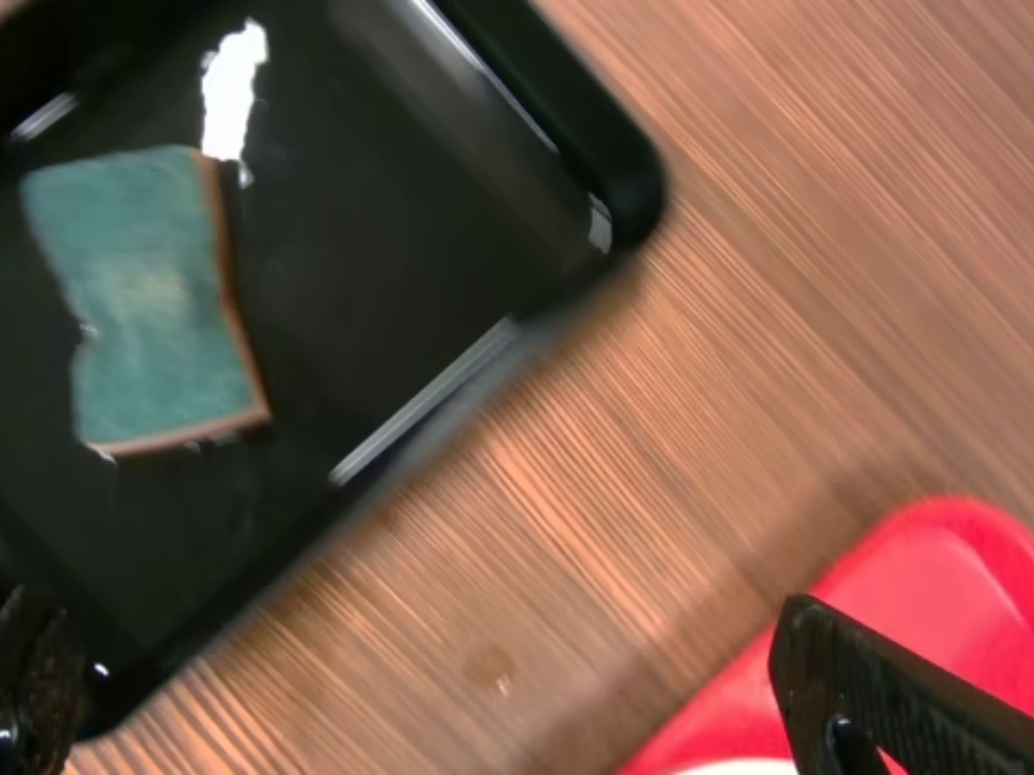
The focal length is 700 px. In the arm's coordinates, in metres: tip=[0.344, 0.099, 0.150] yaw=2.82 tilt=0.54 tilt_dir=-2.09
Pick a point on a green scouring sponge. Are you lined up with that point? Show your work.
Green scouring sponge: at (126, 207)
Where the gripper would land: (368, 515)
Error right in the picture ~ -0.080 m
Error up in the picture ~ 0.100 m
Picture right, in the arm's axes = (cos(yaw), sin(yaw)) = (cos(2.82), sin(2.82)) = (-0.949, 0.316)
Picture up, in the arm's axes = (-sin(yaw), cos(yaw)) = (-0.316, -0.949)
Move = error right * picture right + error up * picture up = -0.080 * (-0.949, 0.316) + 0.100 * (-0.316, -0.949) = (0.044, -0.120) m
Goal = tip + move = (0.344, 0.099) + (0.044, -0.120) = (0.388, -0.021) m
Distance to move = sqrt(0.044**2 + (-0.120)**2) = 0.128 m
Lined up (within 0.02 m)? 0.128 >= 0.02, so no
